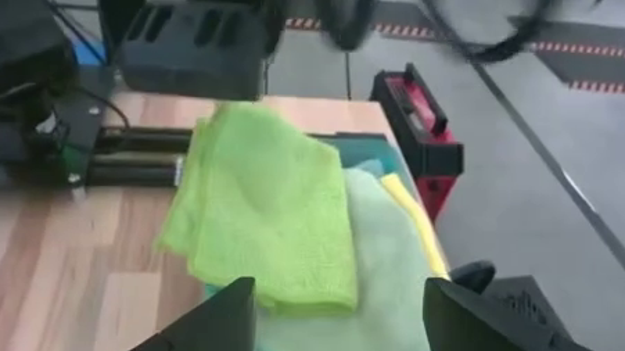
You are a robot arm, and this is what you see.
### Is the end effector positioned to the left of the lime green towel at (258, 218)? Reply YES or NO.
NO

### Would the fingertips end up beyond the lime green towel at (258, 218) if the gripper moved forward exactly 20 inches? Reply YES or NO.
YES

